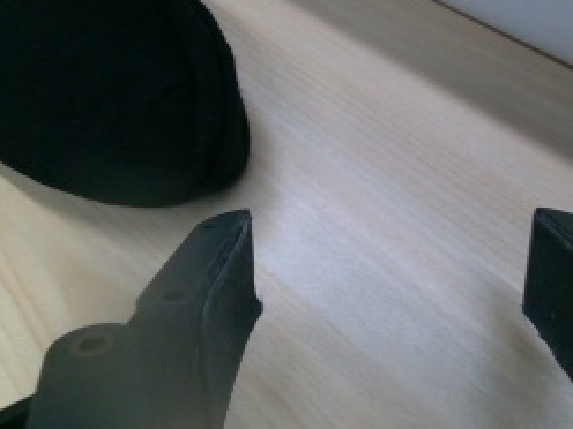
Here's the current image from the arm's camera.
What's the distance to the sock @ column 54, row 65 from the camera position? 177 millimeters
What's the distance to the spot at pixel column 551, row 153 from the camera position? 130 millimeters
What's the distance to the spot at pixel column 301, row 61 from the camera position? 162 millimeters
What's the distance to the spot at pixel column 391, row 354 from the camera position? 115 millimeters
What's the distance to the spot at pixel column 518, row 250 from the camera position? 120 millimeters
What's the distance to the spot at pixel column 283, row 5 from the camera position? 176 millimeters
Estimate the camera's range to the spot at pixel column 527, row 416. 103 millimeters
